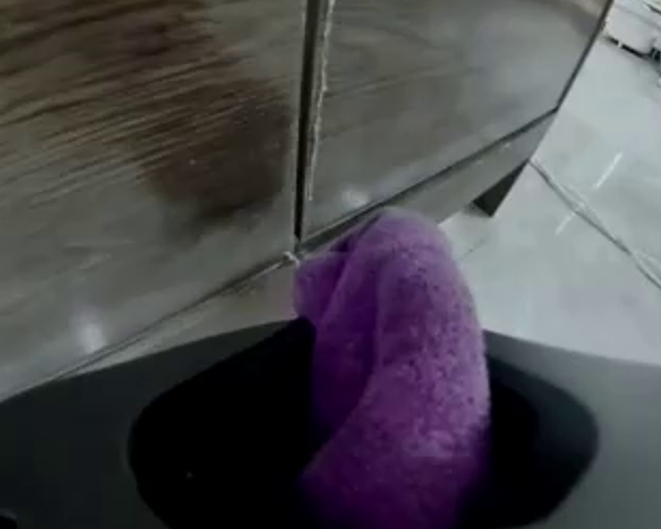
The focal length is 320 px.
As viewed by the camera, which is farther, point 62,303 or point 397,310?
point 62,303

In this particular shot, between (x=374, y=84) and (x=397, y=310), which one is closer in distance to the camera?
(x=397, y=310)

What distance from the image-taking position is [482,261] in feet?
1.504

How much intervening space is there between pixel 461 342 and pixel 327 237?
0.123 metres

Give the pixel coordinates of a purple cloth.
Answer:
(393, 378)

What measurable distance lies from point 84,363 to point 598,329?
0.580 metres

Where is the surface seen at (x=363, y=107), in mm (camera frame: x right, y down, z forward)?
(13, -63, 119)

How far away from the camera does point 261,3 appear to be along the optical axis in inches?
2.47

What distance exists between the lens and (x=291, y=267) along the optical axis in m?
0.183

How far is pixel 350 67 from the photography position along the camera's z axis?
98mm

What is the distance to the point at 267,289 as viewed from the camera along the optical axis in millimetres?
186

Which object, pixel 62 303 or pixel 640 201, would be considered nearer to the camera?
pixel 62 303

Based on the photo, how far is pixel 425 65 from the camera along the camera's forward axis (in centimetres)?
12.0

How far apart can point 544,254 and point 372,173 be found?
45.2 cm

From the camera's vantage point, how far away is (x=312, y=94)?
98 mm

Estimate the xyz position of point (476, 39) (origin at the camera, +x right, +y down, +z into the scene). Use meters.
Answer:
(0.075, -0.110, 0.126)

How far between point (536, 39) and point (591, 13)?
0.423 ft

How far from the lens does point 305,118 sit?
105 mm
